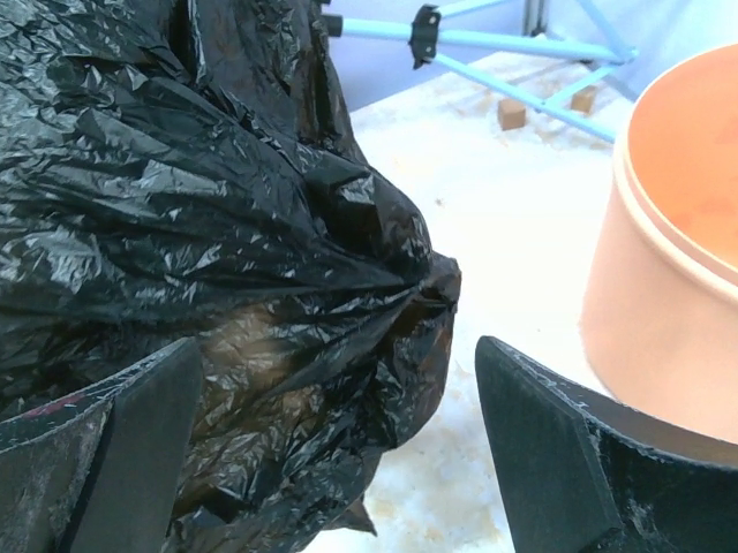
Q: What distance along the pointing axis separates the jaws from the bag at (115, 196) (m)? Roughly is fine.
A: It's 0.04 metres.
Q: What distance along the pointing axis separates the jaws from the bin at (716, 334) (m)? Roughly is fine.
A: It's 0.08 metres.
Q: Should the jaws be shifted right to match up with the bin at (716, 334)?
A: yes
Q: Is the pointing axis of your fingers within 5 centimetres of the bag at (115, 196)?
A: no
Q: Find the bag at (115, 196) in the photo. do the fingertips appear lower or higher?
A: The fingertips are lower in the photo.
